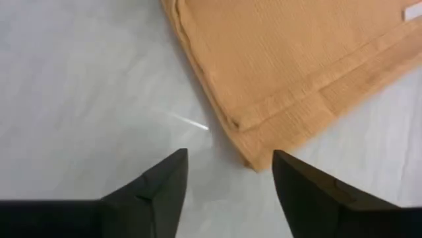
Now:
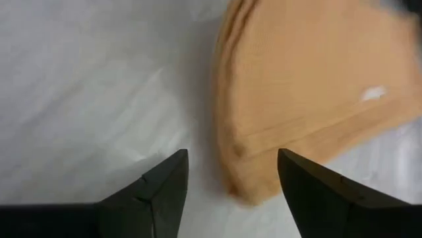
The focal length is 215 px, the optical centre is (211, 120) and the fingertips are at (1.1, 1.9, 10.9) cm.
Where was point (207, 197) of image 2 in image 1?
[221, 165]
